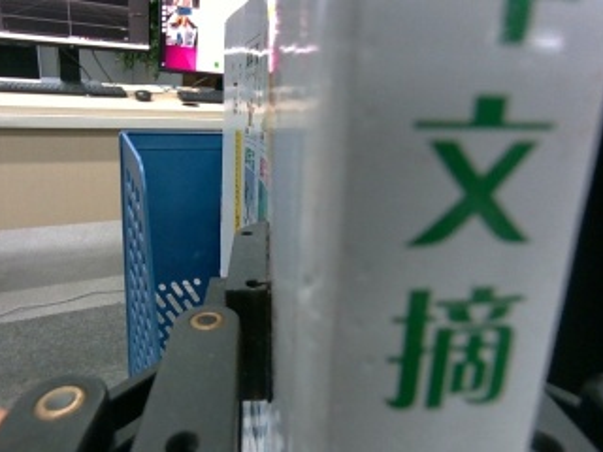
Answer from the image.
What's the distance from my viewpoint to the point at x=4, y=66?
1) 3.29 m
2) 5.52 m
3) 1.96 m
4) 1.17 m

1)

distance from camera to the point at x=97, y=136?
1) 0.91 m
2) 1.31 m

2)

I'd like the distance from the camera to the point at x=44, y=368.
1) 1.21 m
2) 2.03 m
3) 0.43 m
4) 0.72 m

1)

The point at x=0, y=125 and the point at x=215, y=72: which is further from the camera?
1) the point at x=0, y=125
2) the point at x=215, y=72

2)

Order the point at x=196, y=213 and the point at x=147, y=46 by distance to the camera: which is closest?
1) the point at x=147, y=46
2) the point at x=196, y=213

2)

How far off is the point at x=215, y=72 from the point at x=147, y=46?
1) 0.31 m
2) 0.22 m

1)

